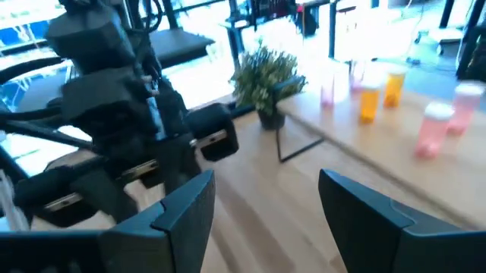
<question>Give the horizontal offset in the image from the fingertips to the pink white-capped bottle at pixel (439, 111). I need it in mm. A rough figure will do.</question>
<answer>Right: 200 millimetres</answer>
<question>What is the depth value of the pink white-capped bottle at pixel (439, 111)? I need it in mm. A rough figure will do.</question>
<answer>270 millimetres</answer>
